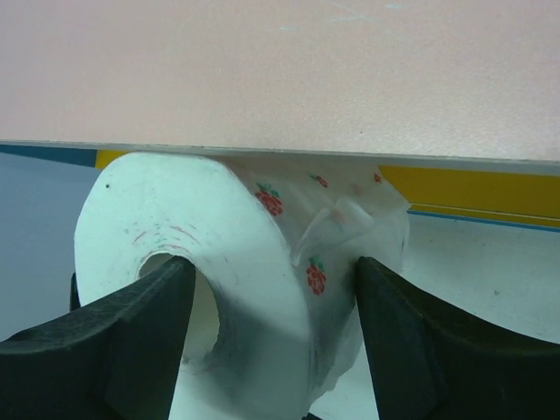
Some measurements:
> Robot, is the roll @ [272, 221] under 2 centimetres from your finger tips?
(1) Yes (2) No
(2)
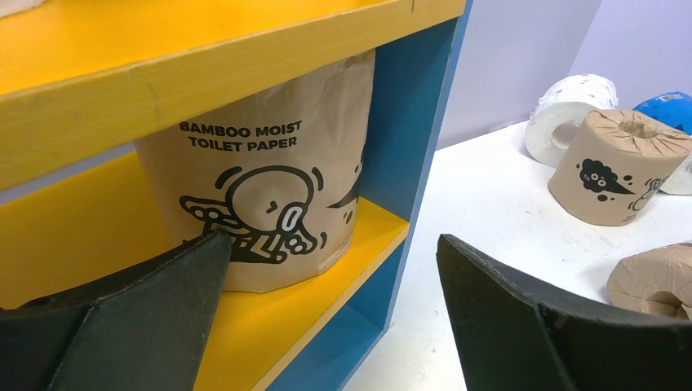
> Robot, is the tan paper towel roll @ [627, 151] under 60 centimetres from your finger tips?
(1) No (2) Yes
(2)
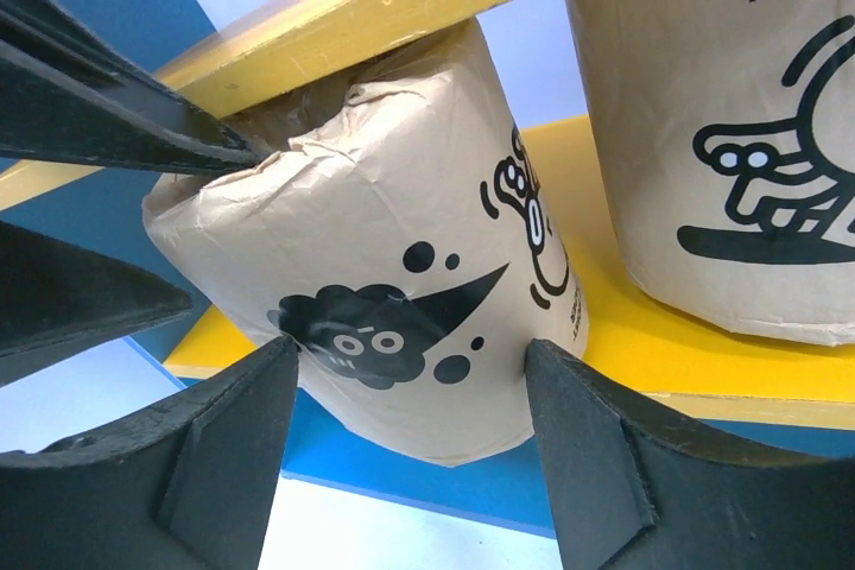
> Robot, is the tan paper towel roll @ [375, 246] under 2.3 centimetres from your finger tips?
(1) No (2) Yes
(1)
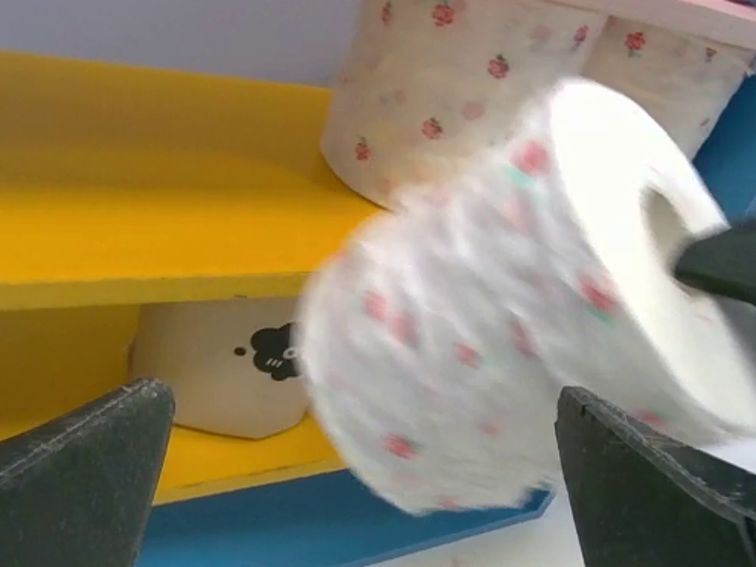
> Robot, is the tan paper towel roll @ [675, 70] under 38 centimetres from your finger tips?
(1) No (2) Yes
(2)
